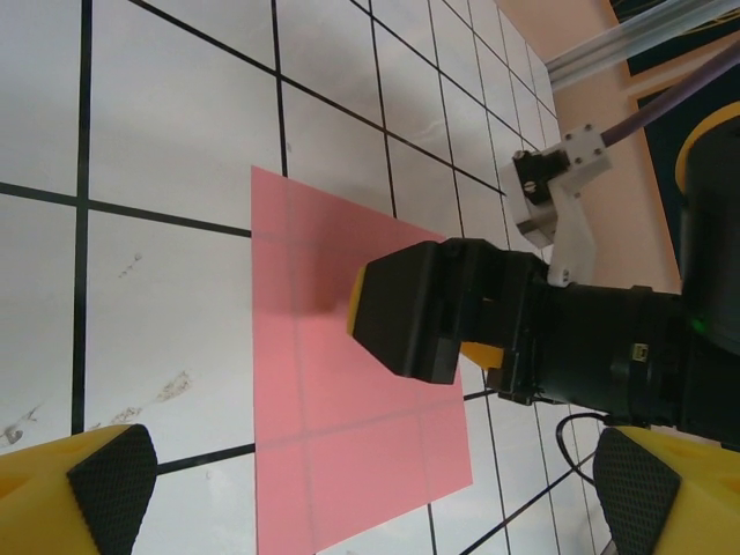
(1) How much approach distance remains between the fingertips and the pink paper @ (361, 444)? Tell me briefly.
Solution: Something like 11.9 cm.
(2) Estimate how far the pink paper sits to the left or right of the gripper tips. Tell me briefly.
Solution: Probably 0.6 cm left.
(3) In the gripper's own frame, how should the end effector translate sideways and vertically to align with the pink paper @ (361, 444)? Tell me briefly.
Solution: Shift 0.6 cm left and 12.3 cm down.
